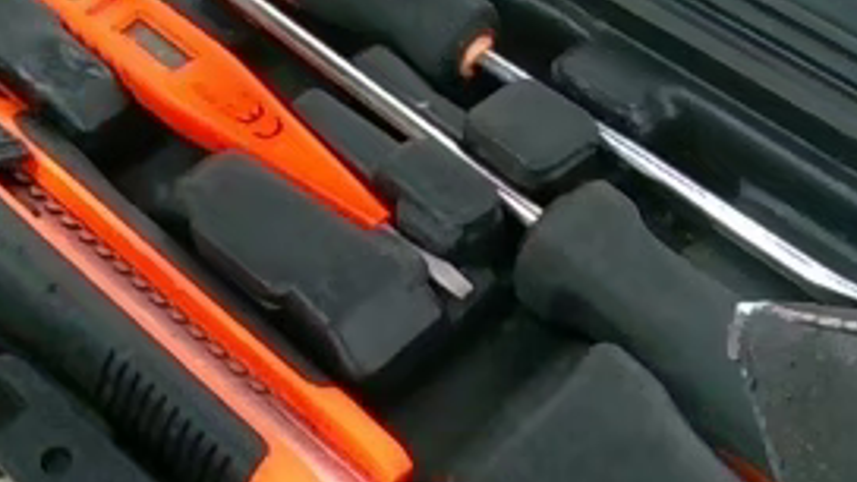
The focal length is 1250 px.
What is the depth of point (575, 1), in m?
0.235
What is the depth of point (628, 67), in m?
0.227
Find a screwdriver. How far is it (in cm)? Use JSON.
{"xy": [178, 70], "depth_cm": 23.4}
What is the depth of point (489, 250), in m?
0.212
